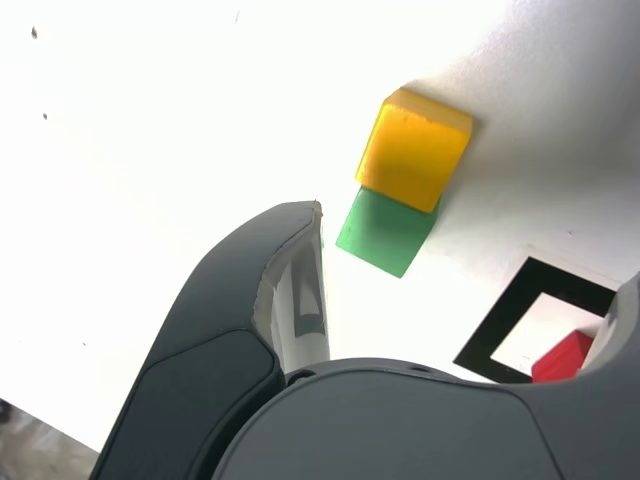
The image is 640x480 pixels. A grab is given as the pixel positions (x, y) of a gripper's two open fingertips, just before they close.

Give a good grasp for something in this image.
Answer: [[347, 160], [462, 201]]

